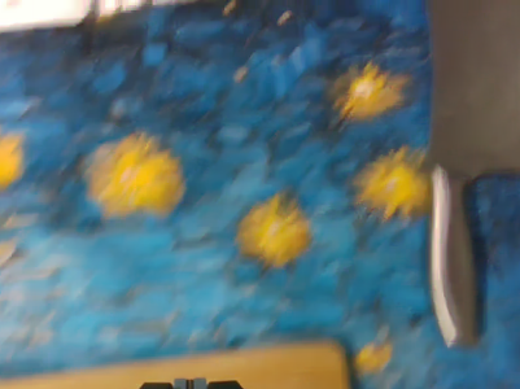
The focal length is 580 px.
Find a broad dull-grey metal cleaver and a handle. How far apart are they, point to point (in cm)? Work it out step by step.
Broad dull-grey metal cleaver: at (488, 86), depth ≈ 42.3 cm
Handle: at (450, 245), depth ≈ 40.3 cm
Gap across the image ≈ 11.9 cm
Depth gap = 42.3 − 40.3 = 2.0 cm
Distance = √(gap across the image² + depth gap²) = √(11.9² + 2.0²) = 12.1 cm
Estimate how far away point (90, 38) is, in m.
0.43
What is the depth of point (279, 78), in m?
0.43
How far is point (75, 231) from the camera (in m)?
0.42
